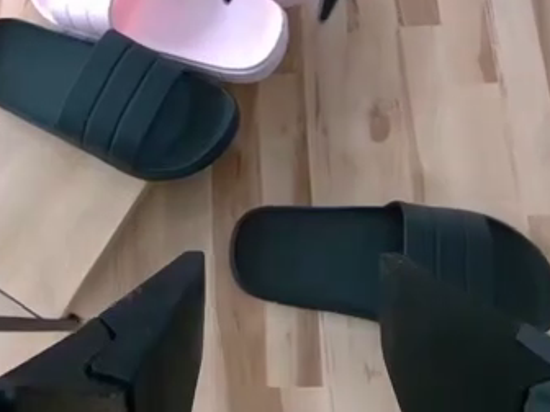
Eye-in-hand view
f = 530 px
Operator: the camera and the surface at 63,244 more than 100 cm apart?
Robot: no
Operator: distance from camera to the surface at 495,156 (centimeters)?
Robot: 48.3 cm from the camera.
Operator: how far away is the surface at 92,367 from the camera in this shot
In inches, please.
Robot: Looks like 2.4 in.
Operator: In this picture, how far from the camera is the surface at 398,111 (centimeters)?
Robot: The depth is 49.6 cm.
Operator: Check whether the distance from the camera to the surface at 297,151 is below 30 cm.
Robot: no
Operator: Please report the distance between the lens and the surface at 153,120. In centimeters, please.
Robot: 41.2 cm or so.
